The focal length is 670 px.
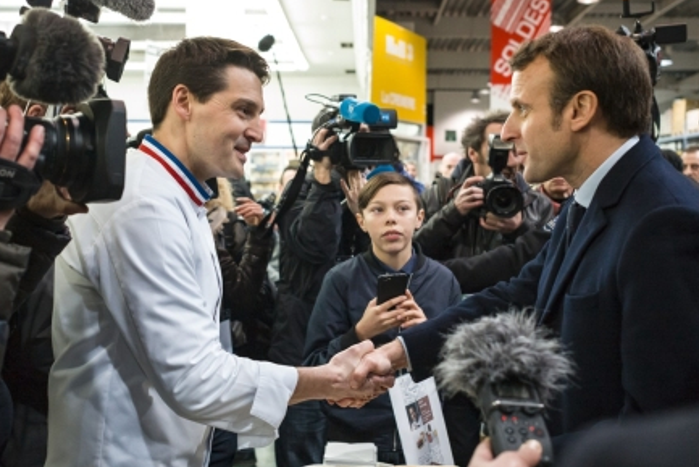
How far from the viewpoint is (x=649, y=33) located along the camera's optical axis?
217 centimetres

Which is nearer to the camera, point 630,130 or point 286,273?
point 630,130

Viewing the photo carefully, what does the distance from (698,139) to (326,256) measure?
470 centimetres

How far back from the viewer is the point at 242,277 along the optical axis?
312 centimetres

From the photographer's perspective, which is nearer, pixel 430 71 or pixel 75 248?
pixel 75 248

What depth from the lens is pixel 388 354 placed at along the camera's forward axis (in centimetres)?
180

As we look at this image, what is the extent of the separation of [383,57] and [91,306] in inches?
237

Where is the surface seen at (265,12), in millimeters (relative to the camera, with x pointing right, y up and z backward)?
(-991, 2616, -7974)

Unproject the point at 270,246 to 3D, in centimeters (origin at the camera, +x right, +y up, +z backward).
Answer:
(-37, -6, -321)

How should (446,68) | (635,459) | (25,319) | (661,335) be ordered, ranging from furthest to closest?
1. (446,68)
2. (25,319)
3. (661,335)
4. (635,459)

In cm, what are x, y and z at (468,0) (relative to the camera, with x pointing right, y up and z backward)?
(221, 430, -1237)

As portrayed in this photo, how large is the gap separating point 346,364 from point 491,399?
86cm

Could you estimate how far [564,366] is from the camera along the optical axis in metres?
0.94

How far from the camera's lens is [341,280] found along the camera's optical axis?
2.54 meters

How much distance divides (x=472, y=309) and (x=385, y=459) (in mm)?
725

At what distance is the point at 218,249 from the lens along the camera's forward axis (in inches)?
118

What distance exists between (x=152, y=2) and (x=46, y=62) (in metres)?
0.71

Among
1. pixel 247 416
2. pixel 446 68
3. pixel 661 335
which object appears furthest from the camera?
pixel 446 68

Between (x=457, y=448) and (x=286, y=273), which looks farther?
(x=286, y=273)

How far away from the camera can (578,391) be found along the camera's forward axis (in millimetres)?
1266

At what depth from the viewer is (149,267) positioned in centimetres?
137

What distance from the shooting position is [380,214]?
2.68 metres

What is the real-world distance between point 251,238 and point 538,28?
6732 millimetres
